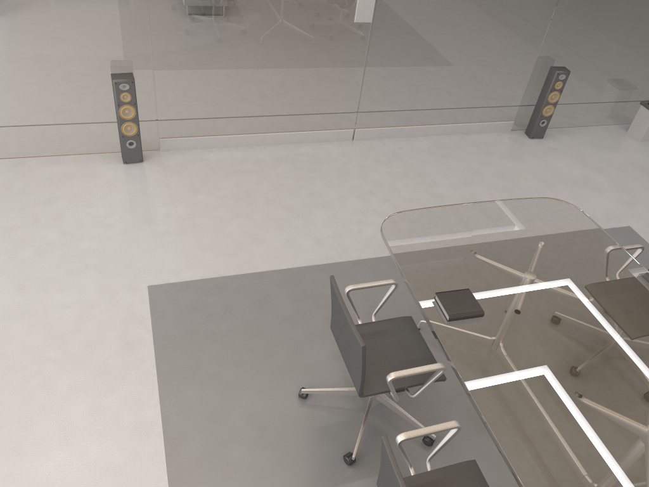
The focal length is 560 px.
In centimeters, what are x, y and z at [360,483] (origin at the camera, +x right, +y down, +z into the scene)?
(17, 114, 267)

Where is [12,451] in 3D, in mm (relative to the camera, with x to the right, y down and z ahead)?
(-1445, 961, 2601)

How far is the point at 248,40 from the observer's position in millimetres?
4284

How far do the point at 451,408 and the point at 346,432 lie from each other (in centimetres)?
61

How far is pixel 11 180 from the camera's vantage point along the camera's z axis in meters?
4.13

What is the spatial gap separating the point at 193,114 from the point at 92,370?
232 cm

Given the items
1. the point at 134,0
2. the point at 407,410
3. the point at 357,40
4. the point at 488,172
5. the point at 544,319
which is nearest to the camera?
the point at 544,319

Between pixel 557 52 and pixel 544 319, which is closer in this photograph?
pixel 544 319

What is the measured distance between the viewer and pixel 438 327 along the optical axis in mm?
2518

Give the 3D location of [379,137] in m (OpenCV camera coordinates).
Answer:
(0.52, -0.99, 5.23)

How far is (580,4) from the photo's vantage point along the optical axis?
4967 millimetres

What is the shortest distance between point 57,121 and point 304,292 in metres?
2.36

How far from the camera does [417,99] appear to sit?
5.09 m

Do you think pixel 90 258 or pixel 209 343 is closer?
pixel 209 343

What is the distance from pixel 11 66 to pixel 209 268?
2.01m

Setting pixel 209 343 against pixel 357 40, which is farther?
pixel 357 40

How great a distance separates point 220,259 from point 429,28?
262 cm

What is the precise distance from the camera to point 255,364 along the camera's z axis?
10.2 ft

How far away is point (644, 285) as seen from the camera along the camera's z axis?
2915 mm

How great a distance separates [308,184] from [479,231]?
179cm

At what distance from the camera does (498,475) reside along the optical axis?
9.14 ft

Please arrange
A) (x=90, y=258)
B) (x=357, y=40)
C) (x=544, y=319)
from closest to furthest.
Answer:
1. (x=544, y=319)
2. (x=90, y=258)
3. (x=357, y=40)

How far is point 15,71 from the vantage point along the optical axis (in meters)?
3.95
